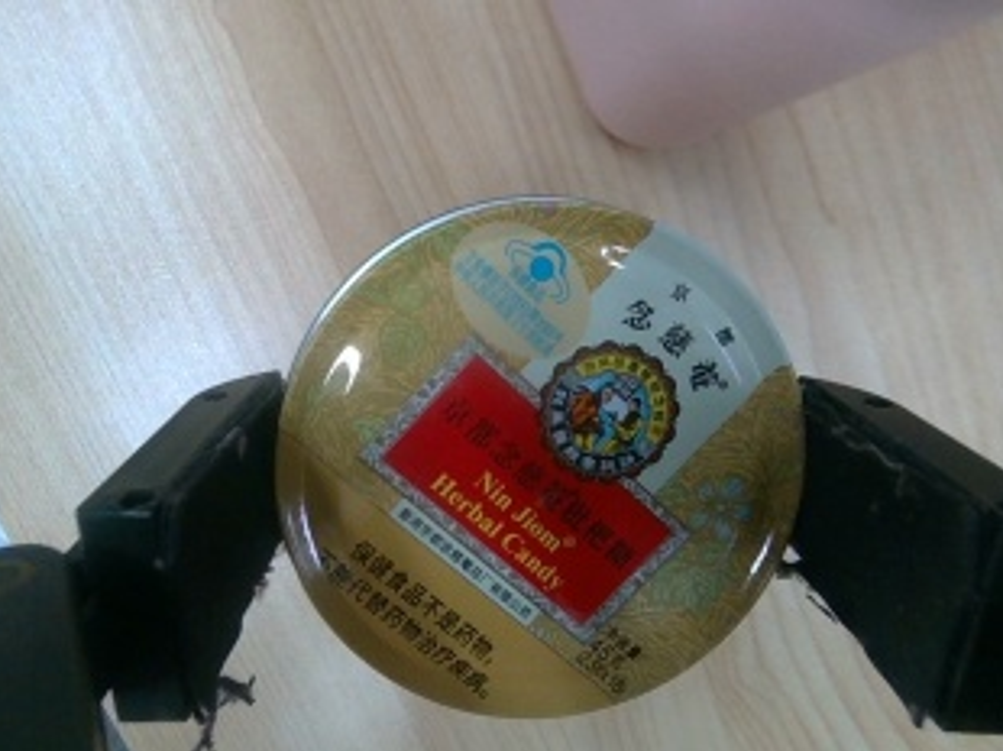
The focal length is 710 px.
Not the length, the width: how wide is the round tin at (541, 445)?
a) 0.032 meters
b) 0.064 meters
b)
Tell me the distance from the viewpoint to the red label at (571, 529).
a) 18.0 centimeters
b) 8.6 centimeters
b)
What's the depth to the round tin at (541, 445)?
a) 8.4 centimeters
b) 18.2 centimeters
a)
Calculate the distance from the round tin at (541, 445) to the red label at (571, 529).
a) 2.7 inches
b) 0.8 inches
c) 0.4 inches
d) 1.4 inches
c)
